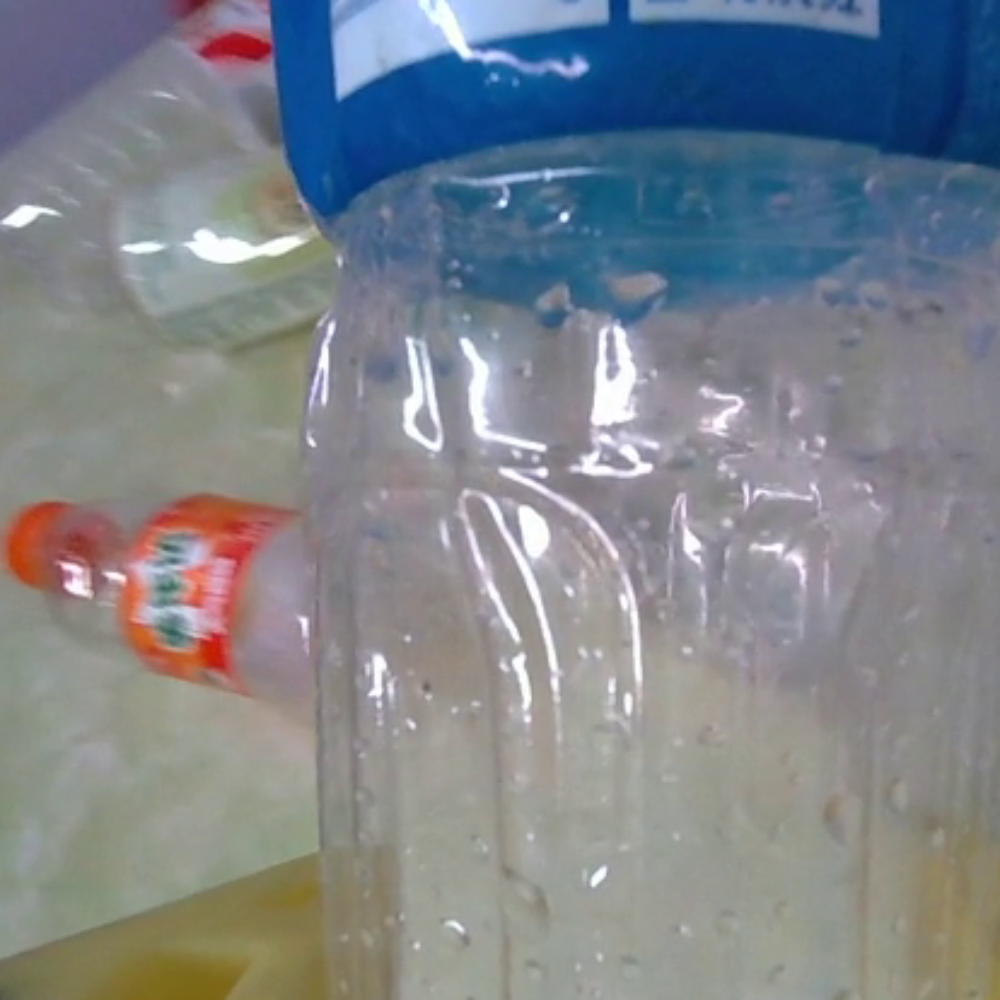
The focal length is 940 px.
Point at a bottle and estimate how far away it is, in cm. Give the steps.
Position in the image: (196, 583)
Edges: (147, 668), (183, 498)
Apparent size = sqrt((183 - 147)^2 + (668 - 498)^2) = 174 px
Actual size ≈ 5.0 cm
Depth = focal length * actual size / apparent size = 940 * 5.0 / 174 = 27.0 cm
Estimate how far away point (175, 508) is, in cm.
27.4
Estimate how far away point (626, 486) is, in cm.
7.1
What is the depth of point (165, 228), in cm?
32.5
